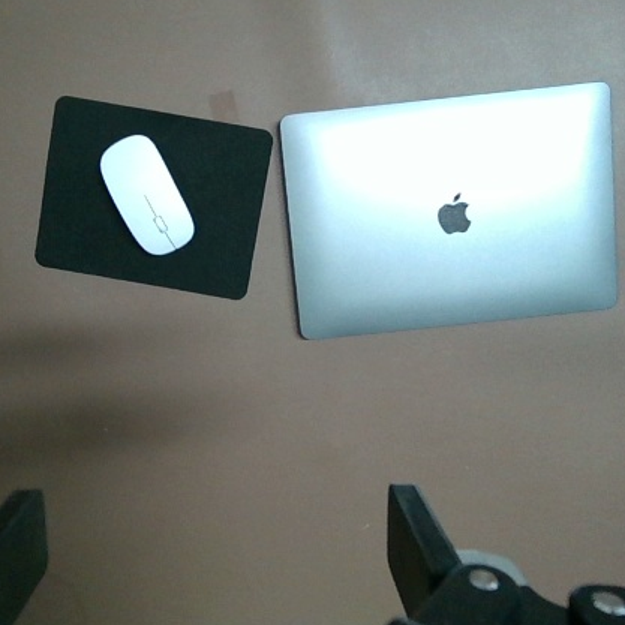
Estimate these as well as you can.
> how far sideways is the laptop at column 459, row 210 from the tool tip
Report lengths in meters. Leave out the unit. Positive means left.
-0.197
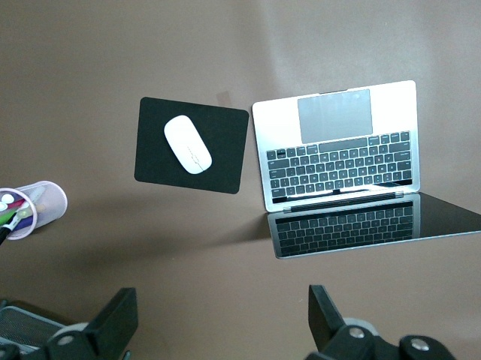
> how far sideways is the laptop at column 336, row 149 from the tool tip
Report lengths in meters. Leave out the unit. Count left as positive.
-0.185
